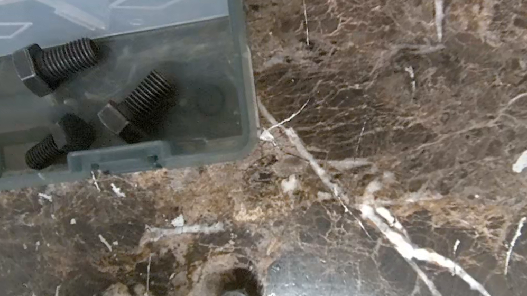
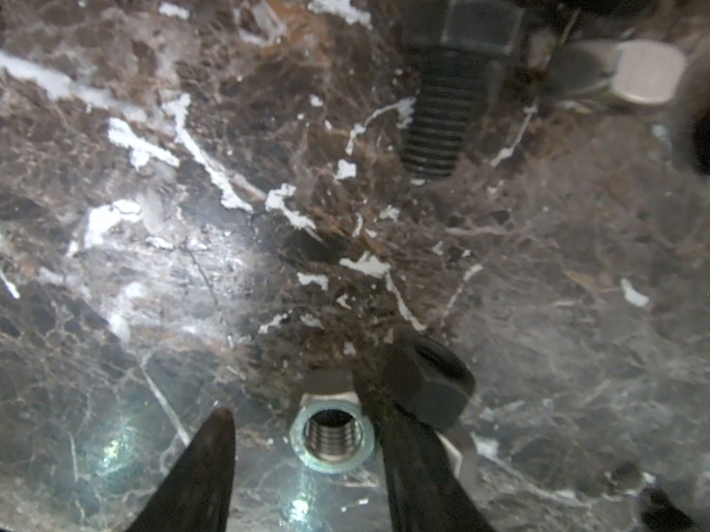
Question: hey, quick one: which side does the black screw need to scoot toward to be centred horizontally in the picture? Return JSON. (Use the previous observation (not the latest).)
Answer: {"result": "right"}

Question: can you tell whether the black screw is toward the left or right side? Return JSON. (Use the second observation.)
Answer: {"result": "right"}

